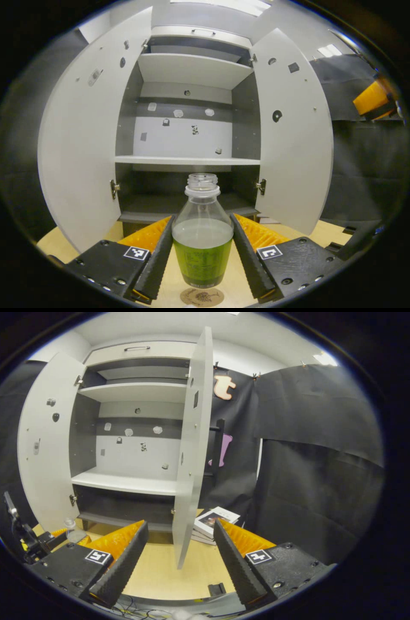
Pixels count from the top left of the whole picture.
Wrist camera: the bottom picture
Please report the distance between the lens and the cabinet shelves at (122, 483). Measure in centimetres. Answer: 48.5 cm
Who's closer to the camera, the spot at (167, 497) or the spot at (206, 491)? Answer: The spot at (167, 497)
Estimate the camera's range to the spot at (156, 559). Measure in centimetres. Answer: 45.6 cm
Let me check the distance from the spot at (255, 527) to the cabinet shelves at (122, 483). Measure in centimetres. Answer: 112.9 cm
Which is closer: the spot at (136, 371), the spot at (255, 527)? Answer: The spot at (136, 371)
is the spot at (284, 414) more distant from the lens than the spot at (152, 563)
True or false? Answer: True
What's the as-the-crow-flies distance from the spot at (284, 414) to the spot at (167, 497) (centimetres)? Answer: 103.3 cm
